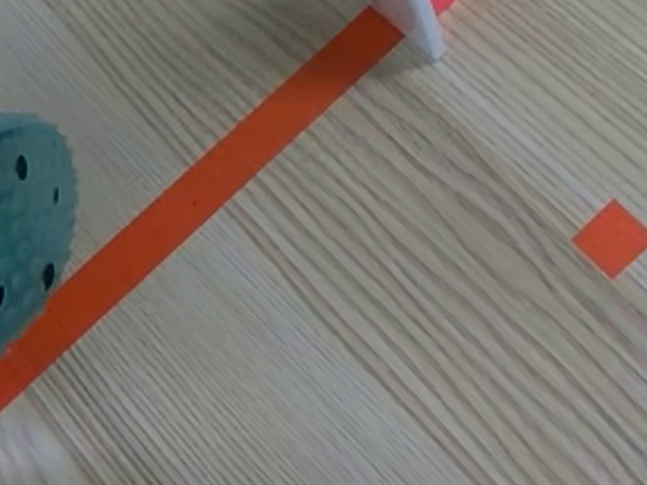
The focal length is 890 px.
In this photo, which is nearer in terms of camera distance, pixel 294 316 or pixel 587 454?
pixel 587 454

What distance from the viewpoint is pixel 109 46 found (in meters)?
0.352

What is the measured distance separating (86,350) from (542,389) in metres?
0.154

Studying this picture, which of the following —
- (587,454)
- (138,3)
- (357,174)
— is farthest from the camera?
(138,3)

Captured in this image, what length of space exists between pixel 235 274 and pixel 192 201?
3.2 centimetres

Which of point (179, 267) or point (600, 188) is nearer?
point (600, 188)

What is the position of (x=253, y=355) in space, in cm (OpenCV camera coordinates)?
(-2.2, 3.6, 30.5)

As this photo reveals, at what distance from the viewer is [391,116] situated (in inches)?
12.33

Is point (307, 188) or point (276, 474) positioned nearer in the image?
point (276, 474)

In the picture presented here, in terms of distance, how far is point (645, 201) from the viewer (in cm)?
28.1

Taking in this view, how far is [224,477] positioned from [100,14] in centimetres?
18.3

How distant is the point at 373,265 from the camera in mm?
301

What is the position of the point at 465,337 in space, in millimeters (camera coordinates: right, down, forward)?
(46, 30, 287)

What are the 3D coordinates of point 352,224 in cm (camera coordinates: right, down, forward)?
(1.0, -0.6, 30.7)

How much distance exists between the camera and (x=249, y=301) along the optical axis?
0.310m

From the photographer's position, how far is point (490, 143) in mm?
301

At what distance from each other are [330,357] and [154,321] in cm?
6.4

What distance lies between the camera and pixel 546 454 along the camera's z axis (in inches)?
10.68

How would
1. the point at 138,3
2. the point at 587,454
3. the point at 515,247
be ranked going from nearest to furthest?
the point at 587,454 < the point at 515,247 < the point at 138,3

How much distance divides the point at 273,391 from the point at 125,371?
0.173 ft

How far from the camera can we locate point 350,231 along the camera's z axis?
306 millimetres

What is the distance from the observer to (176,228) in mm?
324

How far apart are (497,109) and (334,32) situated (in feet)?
0.228
